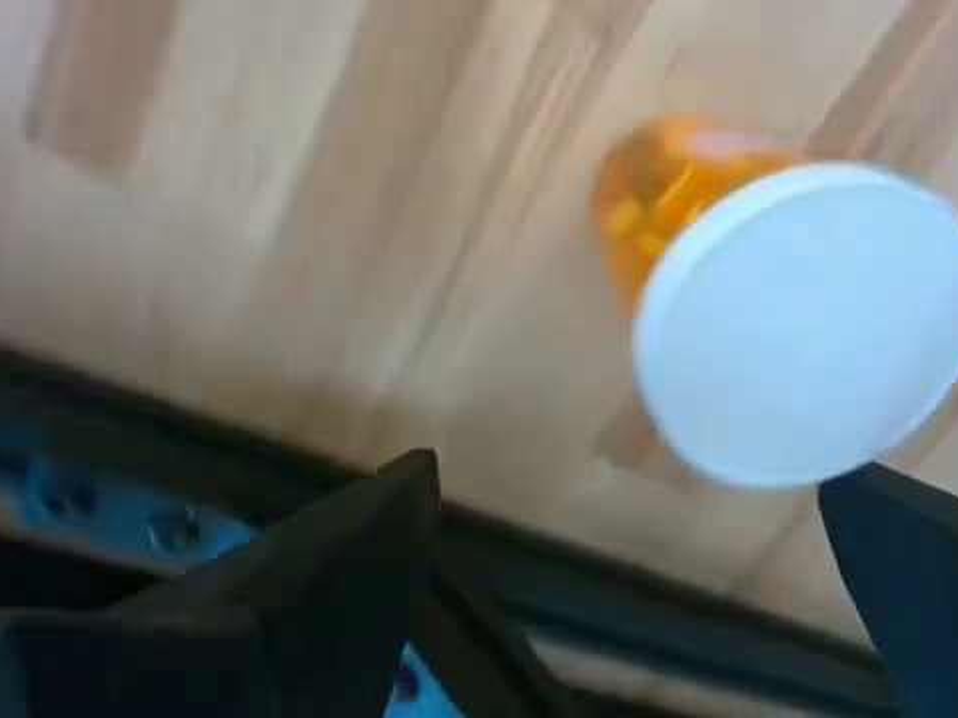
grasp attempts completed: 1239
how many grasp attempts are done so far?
1239 grasp attempts
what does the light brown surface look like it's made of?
Wood, or a wood-look laminate
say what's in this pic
A blurry close-up of an orange pill bottle with a white cap on a wood-look surface, with dark gripper fingers at the bottom.
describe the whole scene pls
A translucent orange bottle with a wide white cap sits on a striped, light brown wood-look surface at the right. Dark gripper fingers reach in from the bottom, and a black strip runs along the lower part of the view with some blue parts near it. The image is quite blurry.
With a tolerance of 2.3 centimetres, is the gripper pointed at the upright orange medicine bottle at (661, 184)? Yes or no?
no
